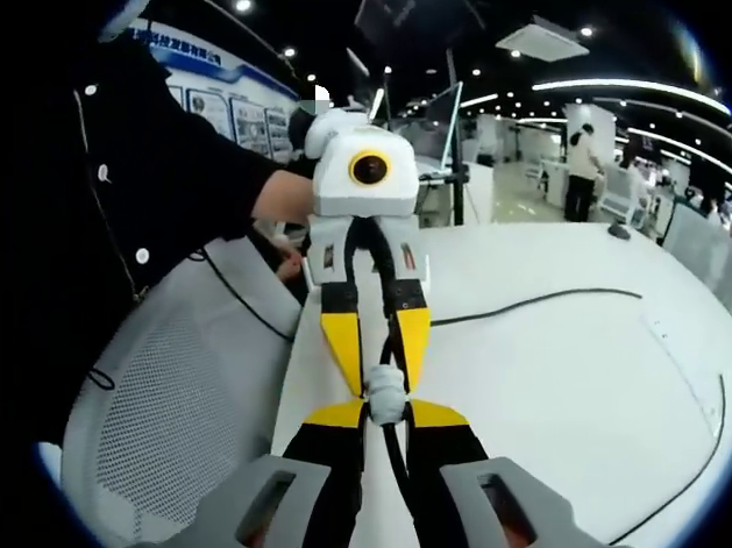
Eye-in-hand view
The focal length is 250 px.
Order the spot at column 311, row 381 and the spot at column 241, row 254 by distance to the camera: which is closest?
the spot at column 311, row 381
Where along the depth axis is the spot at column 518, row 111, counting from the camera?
~3.843 metres
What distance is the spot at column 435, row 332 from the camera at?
~0.305 metres
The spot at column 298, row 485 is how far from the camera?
~0.042 metres
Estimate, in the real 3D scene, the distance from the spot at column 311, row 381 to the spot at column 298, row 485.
~0.235 metres
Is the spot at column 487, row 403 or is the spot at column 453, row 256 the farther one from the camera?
the spot at column 453, row 256
